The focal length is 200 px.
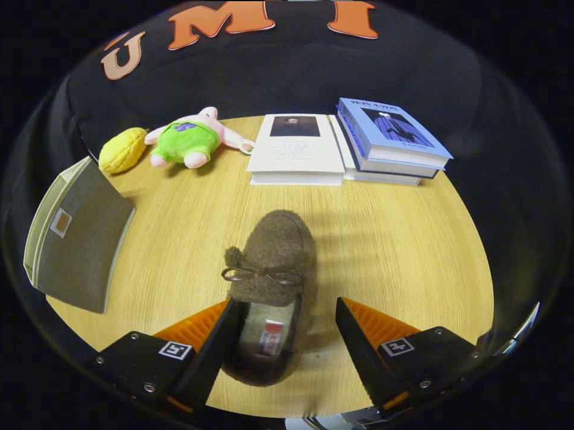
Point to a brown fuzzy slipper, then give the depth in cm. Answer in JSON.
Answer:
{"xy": [275, 251], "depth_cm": 18.9}

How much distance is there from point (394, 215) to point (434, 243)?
0.093 metres

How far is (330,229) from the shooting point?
0.285m

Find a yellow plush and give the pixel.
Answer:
(122,150)

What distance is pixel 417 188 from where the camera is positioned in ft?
1.080

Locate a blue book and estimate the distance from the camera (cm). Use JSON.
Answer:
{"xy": [391, 134], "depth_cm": 26.7}

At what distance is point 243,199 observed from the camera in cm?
32.8

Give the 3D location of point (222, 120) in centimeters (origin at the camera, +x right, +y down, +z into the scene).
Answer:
(-21.4, -36.2, 55.8)

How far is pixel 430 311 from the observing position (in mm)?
190

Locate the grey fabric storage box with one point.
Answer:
(77, 239)

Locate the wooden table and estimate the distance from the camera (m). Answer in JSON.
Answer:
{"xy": [388, 251], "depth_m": 0.258}

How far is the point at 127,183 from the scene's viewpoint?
38.6 cm

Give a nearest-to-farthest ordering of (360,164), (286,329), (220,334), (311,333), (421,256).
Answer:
(220,334) < (286,329) < (311,333) < (421,256) < (360,164)

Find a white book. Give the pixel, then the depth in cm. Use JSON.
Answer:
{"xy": [297, 149], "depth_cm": 35.1}

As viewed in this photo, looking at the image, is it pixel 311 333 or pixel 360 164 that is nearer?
pixel 311 333

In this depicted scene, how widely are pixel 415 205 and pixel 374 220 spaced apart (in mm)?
104

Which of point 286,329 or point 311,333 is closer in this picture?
point 286,329

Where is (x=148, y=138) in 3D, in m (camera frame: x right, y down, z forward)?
(-0.311, -0.204, 0.329)

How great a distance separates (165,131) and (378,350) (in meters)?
0.473

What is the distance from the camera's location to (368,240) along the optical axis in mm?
271

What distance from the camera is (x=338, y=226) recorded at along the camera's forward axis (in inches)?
11.31

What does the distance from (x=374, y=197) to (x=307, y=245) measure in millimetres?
189

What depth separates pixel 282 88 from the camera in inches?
19.46
